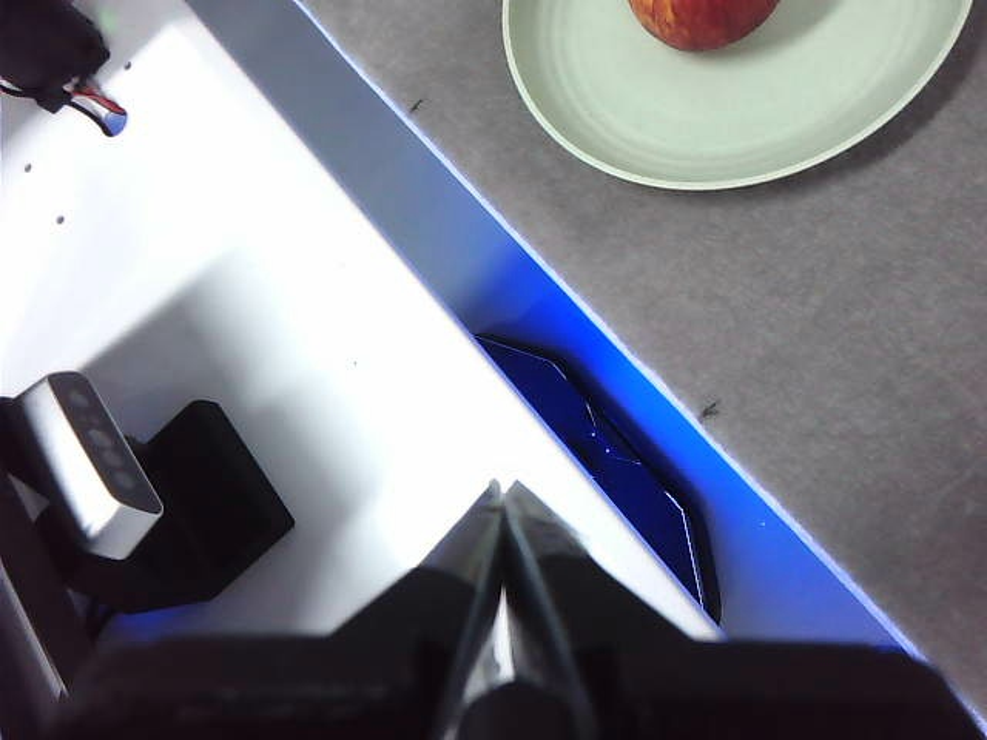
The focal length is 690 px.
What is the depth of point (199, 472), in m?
0.363
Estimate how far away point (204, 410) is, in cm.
37.1
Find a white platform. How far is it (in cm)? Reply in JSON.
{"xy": [232, 307], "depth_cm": 38.5}
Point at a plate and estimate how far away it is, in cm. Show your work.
Position in the image: (742, 107)
Edge pixels: (520, 95), (915, 95)
Apparent size = 915 − 520 = 395 px
Physical size ≈ 16.8 cm
Depth = focal length × physical size ÷ apparent size = 690 × 16.8 ÷ 395 = 29.3 cm
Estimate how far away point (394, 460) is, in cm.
34.2
